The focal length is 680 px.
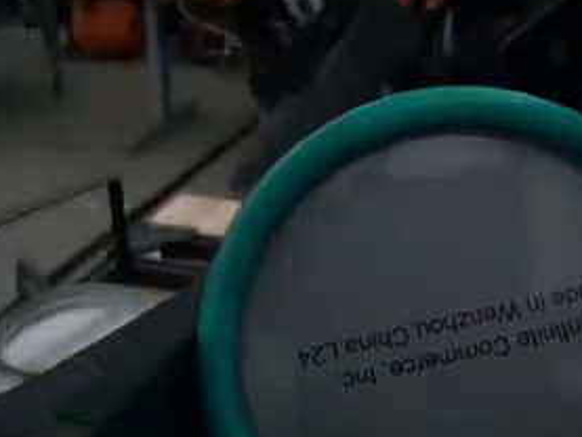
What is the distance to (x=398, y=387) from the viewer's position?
8.1 centimetres

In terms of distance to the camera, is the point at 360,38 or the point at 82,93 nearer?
the point at 360,38

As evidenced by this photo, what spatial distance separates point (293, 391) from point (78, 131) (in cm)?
367.0

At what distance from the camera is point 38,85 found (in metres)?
4.32

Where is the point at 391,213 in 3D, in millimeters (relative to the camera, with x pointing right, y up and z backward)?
(12, 1, -82)

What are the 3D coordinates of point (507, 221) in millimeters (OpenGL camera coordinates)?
(26, 0, -80)

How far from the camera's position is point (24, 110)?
12.781 feet

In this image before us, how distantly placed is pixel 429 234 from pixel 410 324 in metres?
0.01

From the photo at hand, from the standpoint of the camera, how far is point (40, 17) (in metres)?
4.14

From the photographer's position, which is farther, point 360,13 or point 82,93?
point 82,93

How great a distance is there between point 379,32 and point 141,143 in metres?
3.30

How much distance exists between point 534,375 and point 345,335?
0.02 m

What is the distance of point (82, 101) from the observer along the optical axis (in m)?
4.01

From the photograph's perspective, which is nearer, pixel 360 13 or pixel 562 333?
pixel 562 333

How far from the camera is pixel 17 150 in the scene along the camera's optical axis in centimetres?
334.0

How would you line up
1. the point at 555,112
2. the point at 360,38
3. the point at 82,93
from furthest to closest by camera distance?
1. the point at 82,93
2. the point at 360,38
3. the point at 555,112

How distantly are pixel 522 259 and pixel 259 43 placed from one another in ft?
0.57

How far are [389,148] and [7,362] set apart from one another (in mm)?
266

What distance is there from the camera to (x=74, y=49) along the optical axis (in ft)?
16.00

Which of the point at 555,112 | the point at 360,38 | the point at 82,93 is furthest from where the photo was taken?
the point at 82,93

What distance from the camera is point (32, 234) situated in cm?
261.6

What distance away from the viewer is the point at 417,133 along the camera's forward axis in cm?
8.1

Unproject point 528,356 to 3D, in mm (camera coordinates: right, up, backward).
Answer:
(28, -16, -78)
